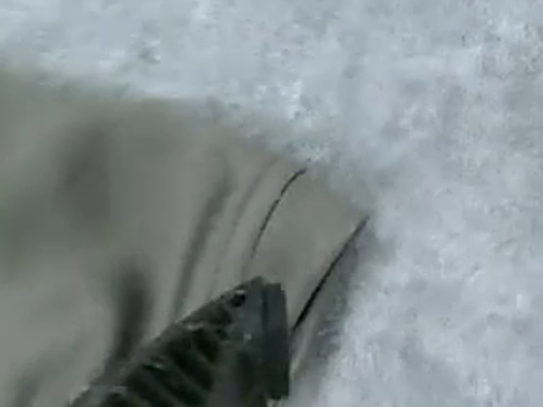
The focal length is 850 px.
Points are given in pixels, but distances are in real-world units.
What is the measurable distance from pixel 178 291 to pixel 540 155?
0.100 meters

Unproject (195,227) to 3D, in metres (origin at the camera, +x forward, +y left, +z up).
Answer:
(0.221, 0.019, -0.006)

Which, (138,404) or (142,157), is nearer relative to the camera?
(138,404)

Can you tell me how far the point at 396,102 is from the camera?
0.219m

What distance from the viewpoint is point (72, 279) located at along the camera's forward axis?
0.733 feet

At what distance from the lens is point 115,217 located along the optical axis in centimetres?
22.4

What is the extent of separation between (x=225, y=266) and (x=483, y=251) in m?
0.068

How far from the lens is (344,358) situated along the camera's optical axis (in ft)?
0.747

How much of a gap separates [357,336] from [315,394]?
19mm

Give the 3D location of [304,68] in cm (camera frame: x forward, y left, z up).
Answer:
(21.8, -0.8, 3.5)

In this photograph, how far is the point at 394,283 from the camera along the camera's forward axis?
225 millimetres

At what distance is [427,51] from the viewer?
218 millimetres

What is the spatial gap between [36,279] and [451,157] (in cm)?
11.1

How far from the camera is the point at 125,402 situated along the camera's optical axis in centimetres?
10.5

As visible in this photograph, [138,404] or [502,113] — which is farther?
[502,113]

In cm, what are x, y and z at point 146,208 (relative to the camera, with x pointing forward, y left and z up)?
(22.3, 3.2, -0.1)

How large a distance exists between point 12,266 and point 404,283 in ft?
0.331

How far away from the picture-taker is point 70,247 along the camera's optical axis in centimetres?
22.4

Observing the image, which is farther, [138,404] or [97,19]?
[97,19]

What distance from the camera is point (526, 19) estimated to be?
0.217 m

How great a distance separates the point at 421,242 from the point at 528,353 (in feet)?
0.139
